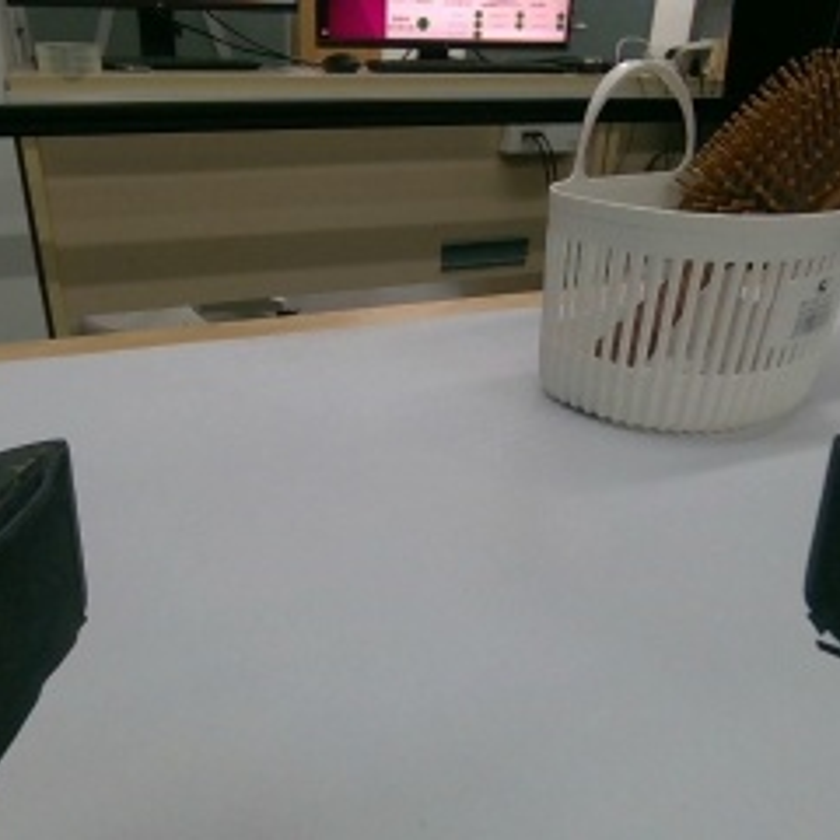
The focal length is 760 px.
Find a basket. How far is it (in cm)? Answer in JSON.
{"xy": [687, 295], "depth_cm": 32.1}
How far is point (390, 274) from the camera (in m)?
1.625
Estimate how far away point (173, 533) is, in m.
0.277
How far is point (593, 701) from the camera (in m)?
0.206
